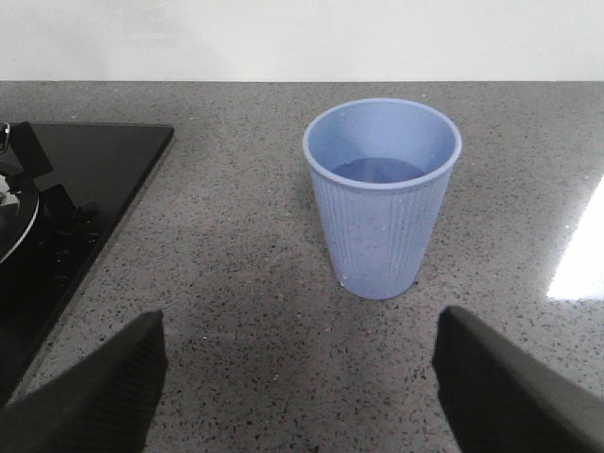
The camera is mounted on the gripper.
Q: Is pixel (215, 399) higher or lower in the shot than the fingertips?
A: In the shot, pixel (215, 399) appears lower than the fingertips.
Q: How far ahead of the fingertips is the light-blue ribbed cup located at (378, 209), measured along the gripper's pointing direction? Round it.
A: Approx. 11 centimetres.
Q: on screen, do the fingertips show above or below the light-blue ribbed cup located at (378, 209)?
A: In the image, the fingertips are below the light-blue ribbed cup located at (378, 209).
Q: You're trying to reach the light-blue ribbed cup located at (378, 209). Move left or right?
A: Pretty sure it's right.
